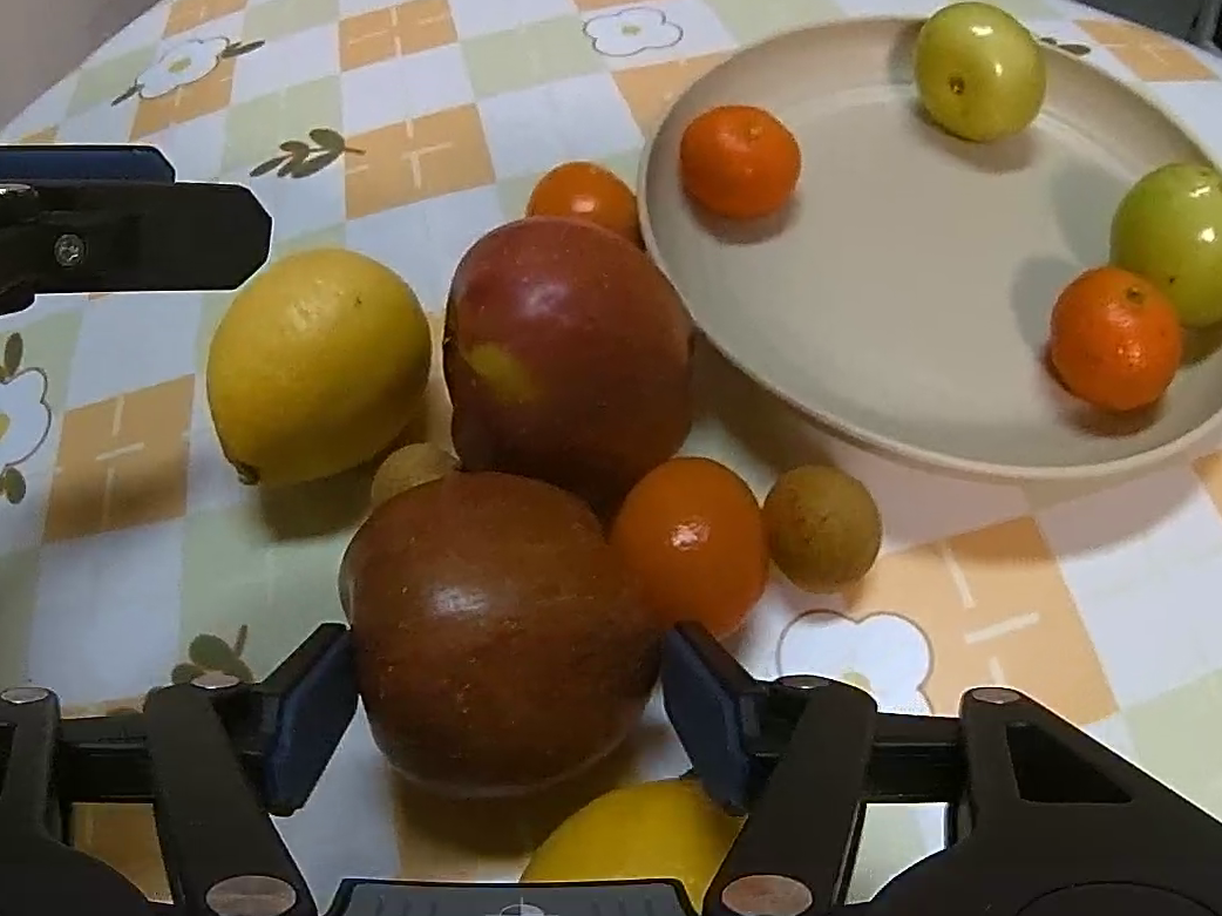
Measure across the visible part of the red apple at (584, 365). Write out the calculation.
Physical size ≈ 5.9 cm
Endpoints: (446, 316), (690, 403)
Apparent size = sqrt((690 - 446)^2 + (403 - 316)^2) = 259 px
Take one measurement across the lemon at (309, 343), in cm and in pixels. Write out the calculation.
Physical size ≈ 5.6 cm
Endpoints: (282, 260), (351, 467)
Apparent size = sqrt((351 - 282)^2 + (467 - 260)^2) = 218 px
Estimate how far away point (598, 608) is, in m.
0.135
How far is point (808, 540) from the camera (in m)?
0.178
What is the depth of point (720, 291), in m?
0.243
